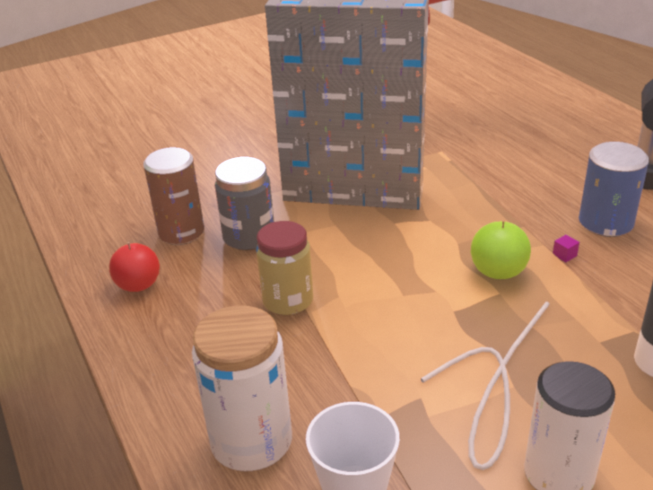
| front-most of the jar near (284, 267), the box near (349, 96) | The jar. |
| the can near (613, 188) to the jar near (284, 267) dist | 44.5 centimetres. |
| farther from lens, the spot at pixel (368, 269) or the spot at pixel (204, 433) | The spot at pixel (368, 269). |
| viewer distance to the spot at pixel (387, 197) | 114.0 centimetres. |
| front-most of the spot at pixel (588, 452), the cube near (565, 248) | The spot at pixel (588, 452). |
